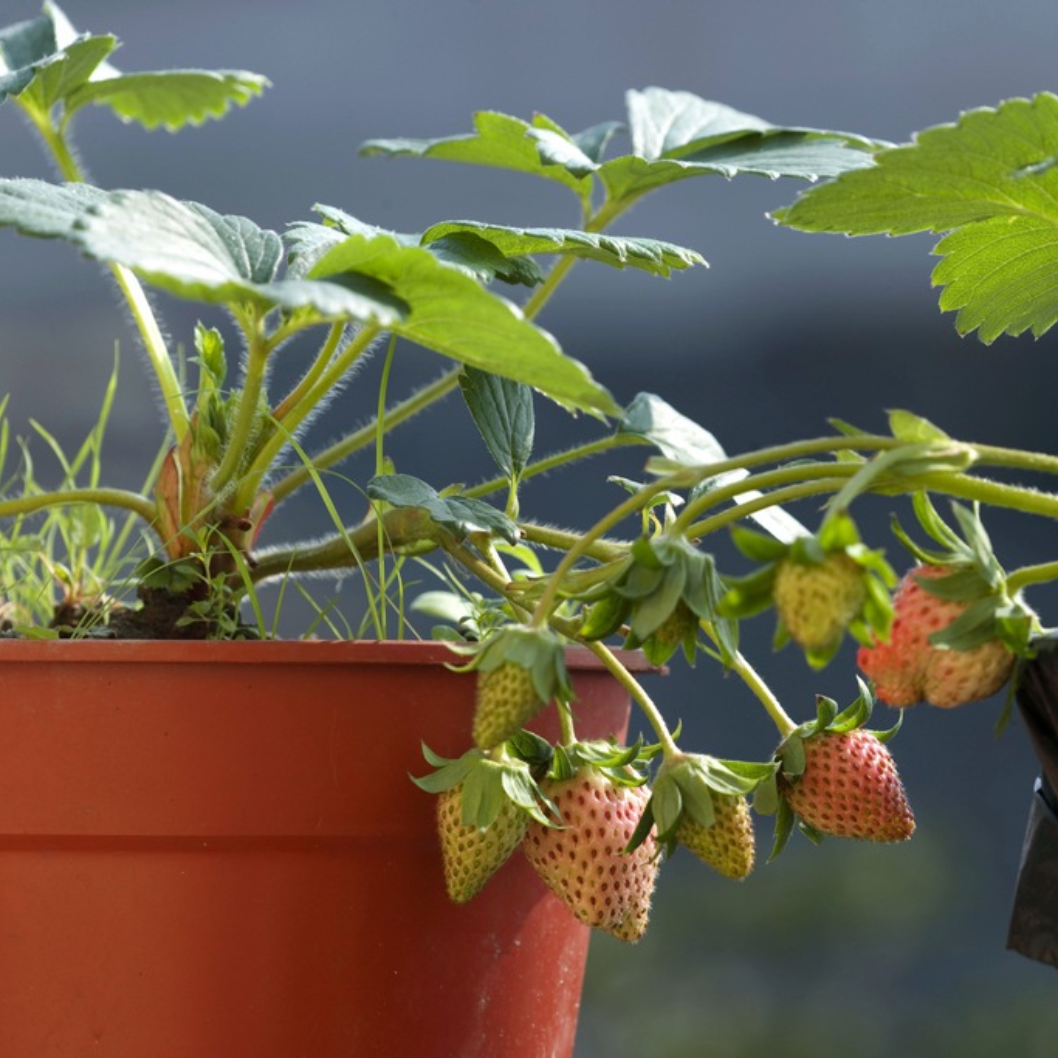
Query: What depth does the camera see the green stem at (123,281) at?
Result: ~20.1in.
Query: open gripper how much for the strawberry calyx at (815,587)?
Result: ~1.0in.
Query: how far between the strawberry calyx at (815,587) and the green strawberry leaf at (990,214)
Result: ~4.1in.
Query: 1.5in of clearance, enough for the ripening red strawberry at (597,852)? Answer yes or no.
Result: Yes.
Query: How long is the ripening red strawberry at (597,852) in reality?
Result: ~1.3in.
Query: Which of the strawberry calyx at (815,587) and the green strawberry leaf at (990,214) is at the greater distance from the camera?
Result: The green strawberry leaf.
